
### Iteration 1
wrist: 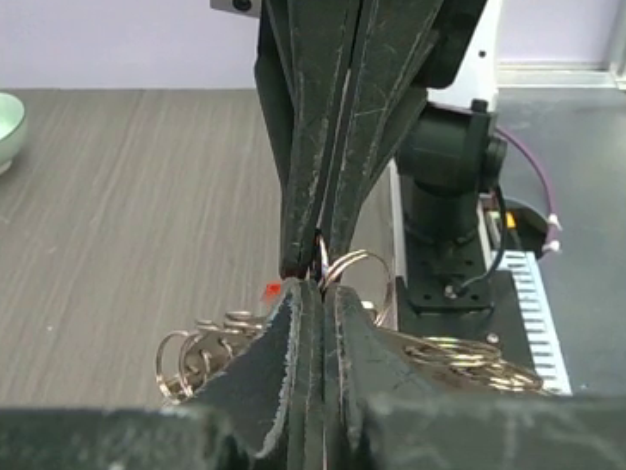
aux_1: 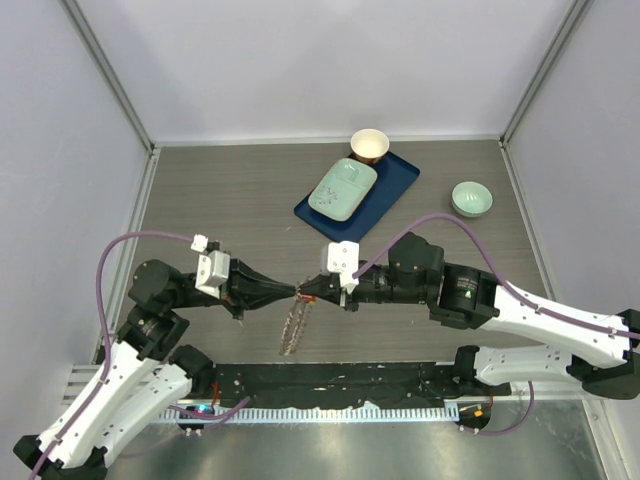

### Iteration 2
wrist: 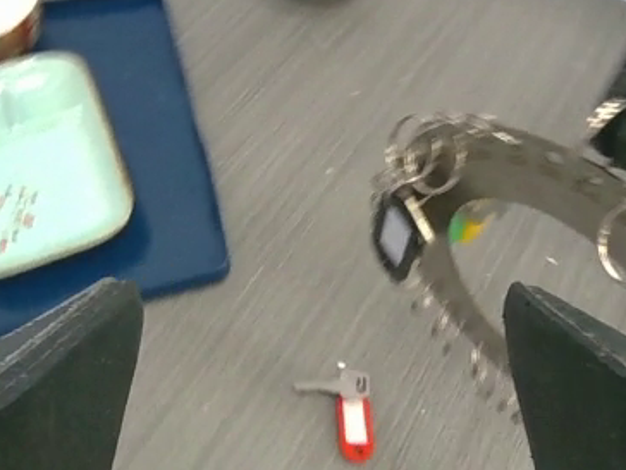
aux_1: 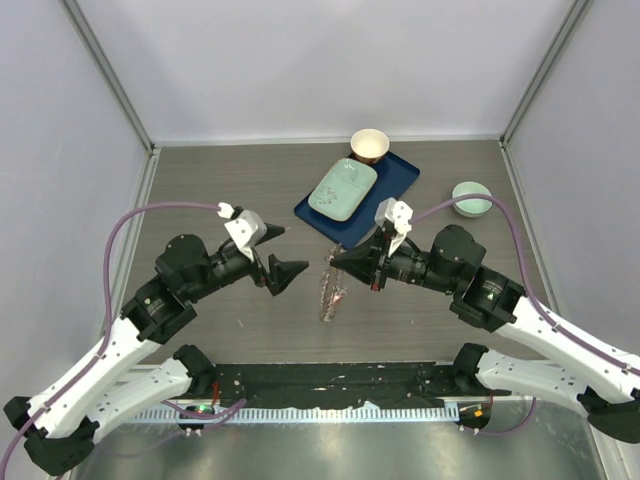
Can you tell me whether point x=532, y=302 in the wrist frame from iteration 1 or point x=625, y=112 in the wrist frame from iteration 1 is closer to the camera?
Point x=532, y=302 in the wrist frame from iteration 1
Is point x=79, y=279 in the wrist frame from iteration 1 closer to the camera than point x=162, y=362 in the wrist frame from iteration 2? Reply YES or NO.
NO
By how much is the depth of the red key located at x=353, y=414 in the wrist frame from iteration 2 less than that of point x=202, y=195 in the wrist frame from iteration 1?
23.8 centimetres
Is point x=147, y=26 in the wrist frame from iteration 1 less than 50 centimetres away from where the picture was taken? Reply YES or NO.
NO
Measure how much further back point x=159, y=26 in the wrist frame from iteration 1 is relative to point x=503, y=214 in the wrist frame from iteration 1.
17.7 centimetres
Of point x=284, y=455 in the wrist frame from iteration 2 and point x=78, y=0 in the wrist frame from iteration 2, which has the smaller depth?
Point x=284, y=455 in the wrist frame from iteration 2
